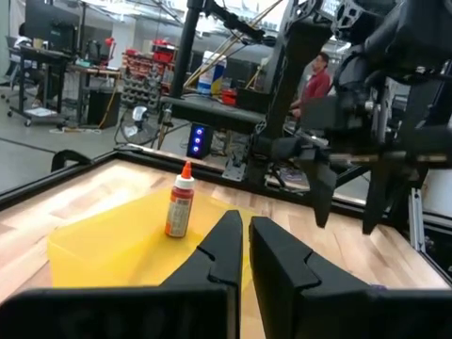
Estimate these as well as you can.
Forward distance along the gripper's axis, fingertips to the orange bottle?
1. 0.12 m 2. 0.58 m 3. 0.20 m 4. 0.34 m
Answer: 4. 0.34 m
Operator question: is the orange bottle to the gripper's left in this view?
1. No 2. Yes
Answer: 2. Yes
